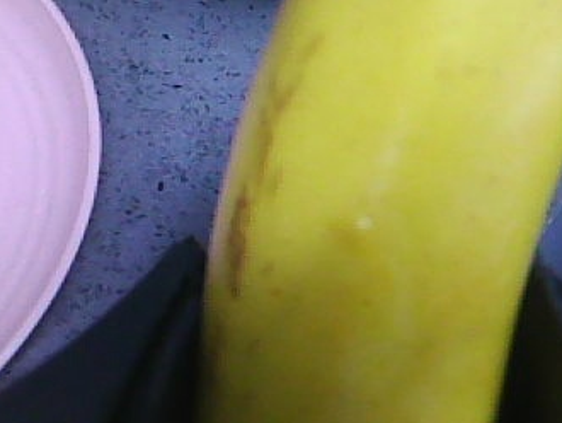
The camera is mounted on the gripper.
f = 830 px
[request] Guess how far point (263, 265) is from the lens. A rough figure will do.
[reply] 9 cm.
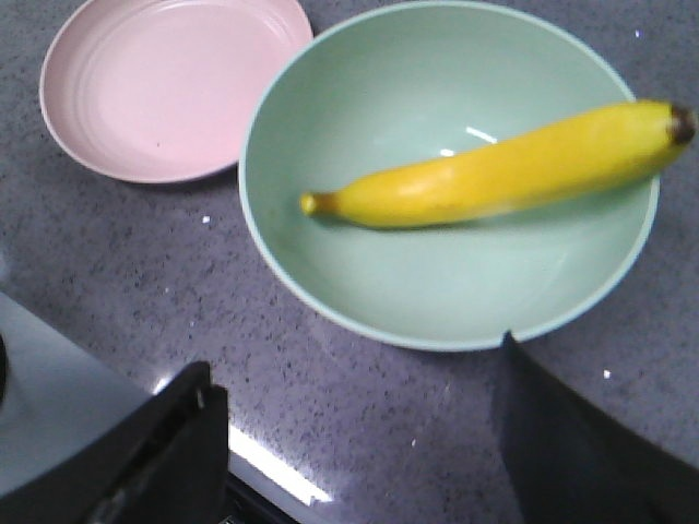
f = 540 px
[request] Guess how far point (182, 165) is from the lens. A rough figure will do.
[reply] 37 cm.
